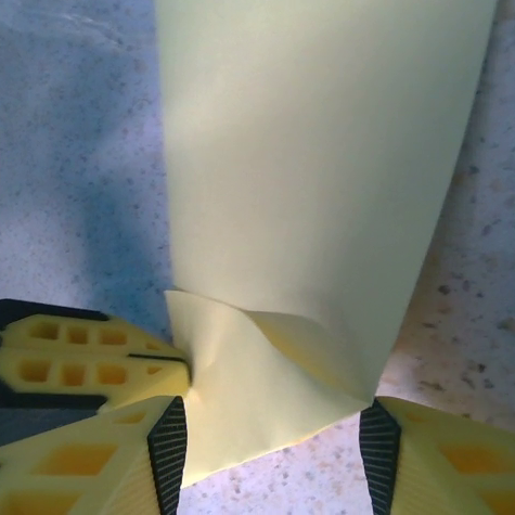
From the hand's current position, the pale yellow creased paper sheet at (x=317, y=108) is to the right.
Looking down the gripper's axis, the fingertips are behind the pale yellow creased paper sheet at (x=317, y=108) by 39 mm.
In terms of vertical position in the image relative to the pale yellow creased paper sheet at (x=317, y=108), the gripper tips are further down.
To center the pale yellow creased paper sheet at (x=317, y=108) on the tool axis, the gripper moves 10 mm right and 60 mm up.
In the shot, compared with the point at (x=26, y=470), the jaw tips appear higher.
